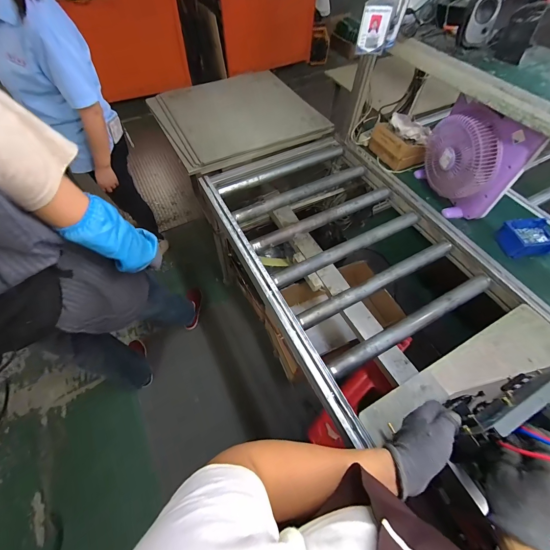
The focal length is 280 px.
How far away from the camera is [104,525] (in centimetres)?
105.2

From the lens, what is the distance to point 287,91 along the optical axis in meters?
1.298

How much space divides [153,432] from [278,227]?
1053mm

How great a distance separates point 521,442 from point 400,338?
39.8 centimetres

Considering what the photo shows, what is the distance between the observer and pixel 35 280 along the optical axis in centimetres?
52.2

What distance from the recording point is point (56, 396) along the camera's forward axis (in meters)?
1.350

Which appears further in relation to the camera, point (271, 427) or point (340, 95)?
point (340, 95)

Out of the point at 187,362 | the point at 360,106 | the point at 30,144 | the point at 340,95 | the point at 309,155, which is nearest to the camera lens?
the point at 30,144

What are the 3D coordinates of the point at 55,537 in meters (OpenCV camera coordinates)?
(-0.873, 1.031, 1.119)

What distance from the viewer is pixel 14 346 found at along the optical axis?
0.562 metres

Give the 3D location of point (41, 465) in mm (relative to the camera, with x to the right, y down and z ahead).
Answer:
(-1000, 804, 1187)

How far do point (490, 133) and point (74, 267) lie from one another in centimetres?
114.8

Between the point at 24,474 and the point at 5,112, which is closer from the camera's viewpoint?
the point at 5,112

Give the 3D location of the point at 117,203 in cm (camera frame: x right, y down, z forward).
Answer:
(-78.7, -35.9, 132.7)

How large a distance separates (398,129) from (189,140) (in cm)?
84.5

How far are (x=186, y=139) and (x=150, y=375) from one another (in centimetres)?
109.5

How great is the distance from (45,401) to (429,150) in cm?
200.4

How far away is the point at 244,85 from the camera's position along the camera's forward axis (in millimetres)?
1345

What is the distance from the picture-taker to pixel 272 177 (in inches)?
44.14

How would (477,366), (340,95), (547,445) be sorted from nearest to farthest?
(547,445) < (477,366) < (340,95)

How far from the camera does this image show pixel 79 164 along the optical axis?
1.066 m

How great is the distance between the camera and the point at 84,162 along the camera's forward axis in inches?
41.60
